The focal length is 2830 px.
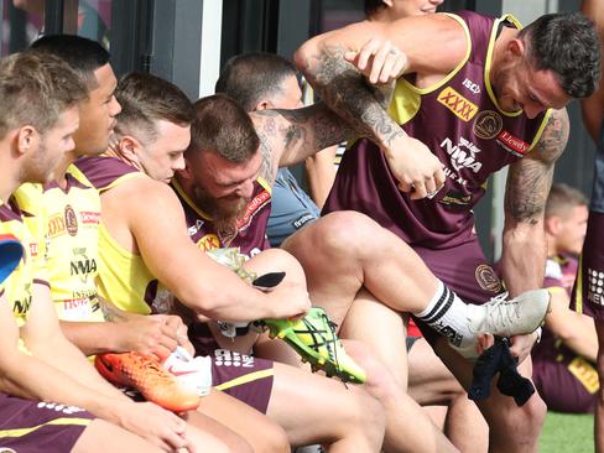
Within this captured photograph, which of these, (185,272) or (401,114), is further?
(401,114)

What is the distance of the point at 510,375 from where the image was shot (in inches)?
381

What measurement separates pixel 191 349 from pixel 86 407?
3.19 feet

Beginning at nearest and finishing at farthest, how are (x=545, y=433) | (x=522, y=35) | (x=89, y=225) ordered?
1. (x=89, y=225)
2. (x=522, y=35)
3. (x=545, y=433)

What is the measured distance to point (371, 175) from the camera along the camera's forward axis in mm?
10375

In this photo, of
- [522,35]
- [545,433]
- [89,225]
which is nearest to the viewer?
[89,225]

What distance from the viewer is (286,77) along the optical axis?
11.7m

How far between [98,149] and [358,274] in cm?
152

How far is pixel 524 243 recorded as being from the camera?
35.2 ft

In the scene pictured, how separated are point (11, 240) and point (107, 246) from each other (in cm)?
206

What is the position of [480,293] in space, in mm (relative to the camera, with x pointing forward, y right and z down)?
(10281, 650, 245)

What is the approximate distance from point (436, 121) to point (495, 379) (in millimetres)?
945

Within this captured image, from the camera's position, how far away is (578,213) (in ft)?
53.8

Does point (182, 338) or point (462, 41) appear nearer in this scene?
point (182, 338)

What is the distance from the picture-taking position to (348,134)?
10.2 meters

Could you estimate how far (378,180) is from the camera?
10.4 m

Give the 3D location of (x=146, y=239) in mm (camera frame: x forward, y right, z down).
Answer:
(8125, -446, 37)

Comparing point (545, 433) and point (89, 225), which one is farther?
point (545, 433)

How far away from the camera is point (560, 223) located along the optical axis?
16359 mm

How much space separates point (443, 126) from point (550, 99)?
1.77 feet

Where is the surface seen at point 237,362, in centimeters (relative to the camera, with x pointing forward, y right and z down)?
(866, -20, 41)

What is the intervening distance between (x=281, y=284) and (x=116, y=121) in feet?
2.41

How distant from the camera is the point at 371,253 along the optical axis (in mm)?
9086
